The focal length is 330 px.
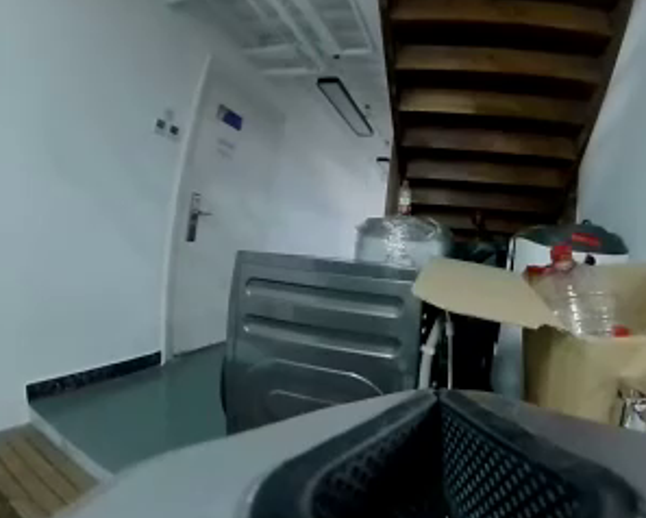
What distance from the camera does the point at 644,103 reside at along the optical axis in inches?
38.28

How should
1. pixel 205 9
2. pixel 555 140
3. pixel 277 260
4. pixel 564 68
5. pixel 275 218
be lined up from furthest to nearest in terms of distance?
pixel 275 218 → pixel 205 9 → pixel 555 140 → pixel 564 68 → pixel 277 260

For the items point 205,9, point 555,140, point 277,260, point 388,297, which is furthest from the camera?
point 205,9

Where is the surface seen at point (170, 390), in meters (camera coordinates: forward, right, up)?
(1.882, -0.896, -0.744)

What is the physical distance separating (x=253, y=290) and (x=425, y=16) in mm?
1517

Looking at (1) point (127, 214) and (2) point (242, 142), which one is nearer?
(1) point (127, 214)

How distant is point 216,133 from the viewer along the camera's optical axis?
2.452 m

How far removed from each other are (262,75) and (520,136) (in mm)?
2245

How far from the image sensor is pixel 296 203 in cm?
364.7

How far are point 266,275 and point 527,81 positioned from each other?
1.727 m

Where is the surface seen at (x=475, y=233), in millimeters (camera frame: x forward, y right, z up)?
(2351, 1170, 188)

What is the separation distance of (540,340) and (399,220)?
3.785 ft

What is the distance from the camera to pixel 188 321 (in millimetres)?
2478

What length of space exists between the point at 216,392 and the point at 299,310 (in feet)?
4.588

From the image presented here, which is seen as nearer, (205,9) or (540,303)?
(540,303)

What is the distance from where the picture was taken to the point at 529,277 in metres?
0.756

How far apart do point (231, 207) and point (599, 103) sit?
2.737 meters

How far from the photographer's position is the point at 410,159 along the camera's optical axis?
2.272 m

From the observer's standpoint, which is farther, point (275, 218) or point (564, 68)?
point (275, 218)

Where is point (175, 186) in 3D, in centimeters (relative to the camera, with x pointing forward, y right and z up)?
(220.1, -99.6, 46.1)

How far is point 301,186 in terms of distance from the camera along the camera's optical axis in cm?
366.6

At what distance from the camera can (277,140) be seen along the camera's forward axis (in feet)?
10.289

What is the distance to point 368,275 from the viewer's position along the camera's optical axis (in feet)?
2.471
